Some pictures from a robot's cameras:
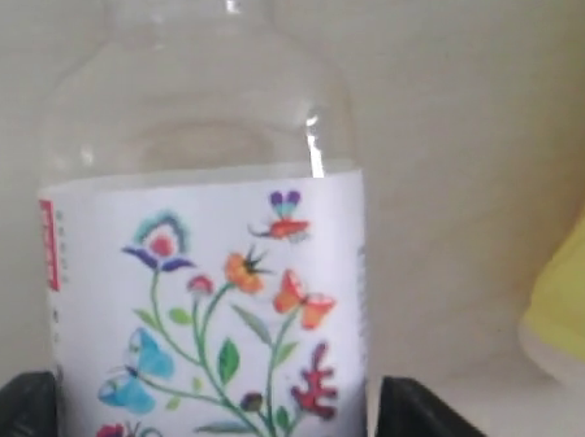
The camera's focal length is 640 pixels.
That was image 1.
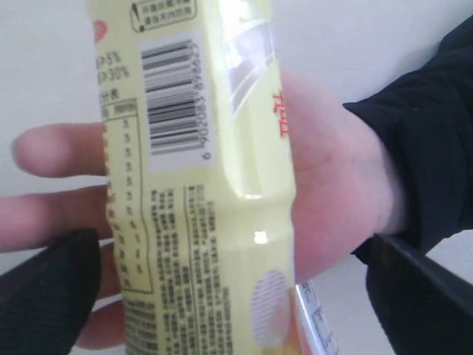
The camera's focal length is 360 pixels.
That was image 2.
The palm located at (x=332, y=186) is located 4.1 cm from the end effector's fingertips.
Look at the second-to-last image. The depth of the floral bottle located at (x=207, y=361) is 10.9 cm.
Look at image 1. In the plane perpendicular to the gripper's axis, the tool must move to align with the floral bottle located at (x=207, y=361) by 0.3 cm to the left and 1.6 cm up.
